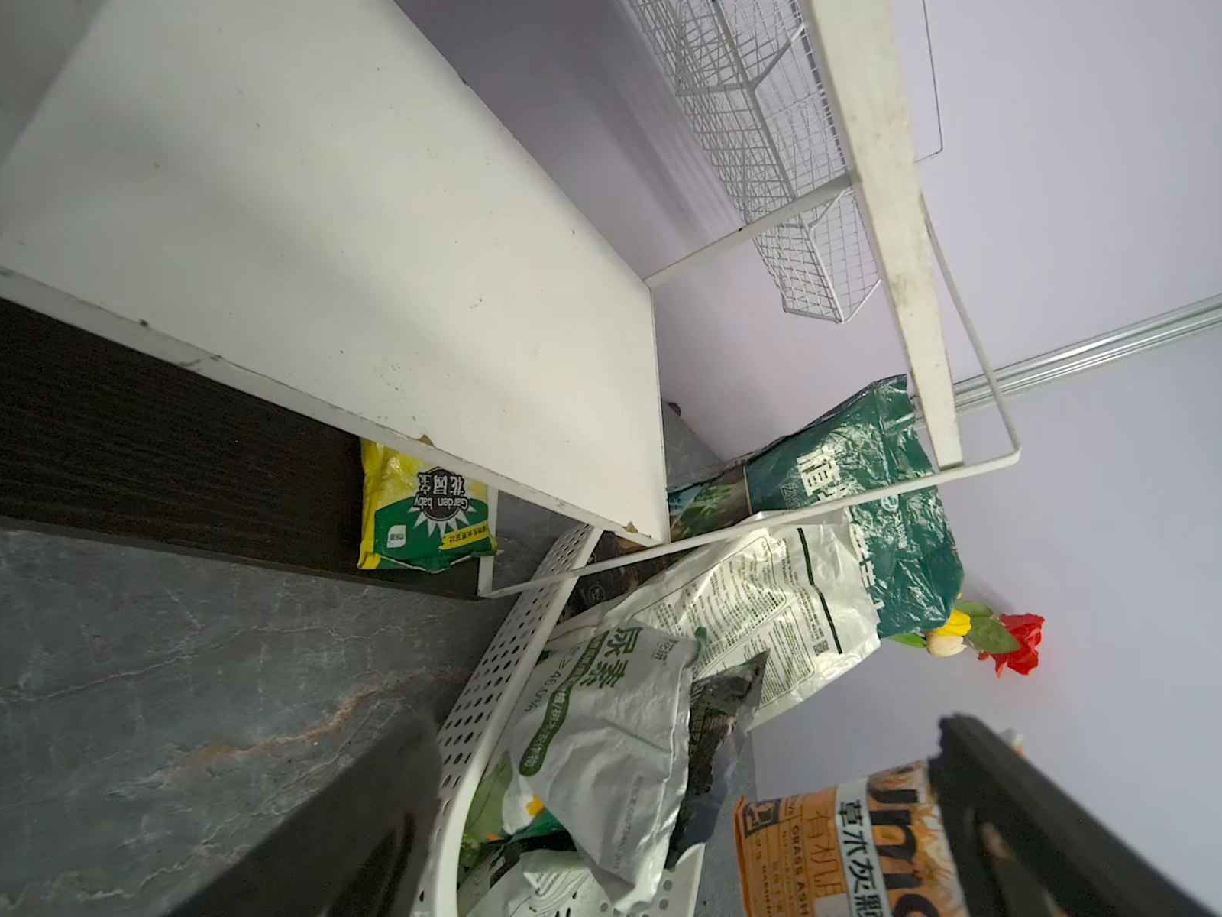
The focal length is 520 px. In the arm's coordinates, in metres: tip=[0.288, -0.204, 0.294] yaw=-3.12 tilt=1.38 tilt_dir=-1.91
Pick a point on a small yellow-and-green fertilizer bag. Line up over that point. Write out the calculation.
Small yellow-and-green fertilizer bag: at (428, 529)
Going straight down, the gripper lands at: (58, 835)
Offset right in the image ≈ 0.082 m
Offset up in the image ≈ 0.162 m
Image right, in the arm's axes = (cos(yaw), sin(yaw)) = (cos(-3.12), sin(-3.12)) = (-1.000, -0.022)
Image up, in the arm's axes = (-sin(yaw), cos(yaw)) = (0.022, -1.000)
Move = offset right × image right + offset up × image up = 0.082 × (-1.000, -0.022) + 0.162 × (0.022, -1.000) = (-0.078, -0.164) m
Target = tip + move = (0.288, -0.204) + (-0.078, -0.164) = (0.210, -0.368) m
Distance to move = √((-0.078)² + (-0.164)²) = 0.182 m
Already lined up (within 0.02 m)? 0.182 ≥ 0.02, so no
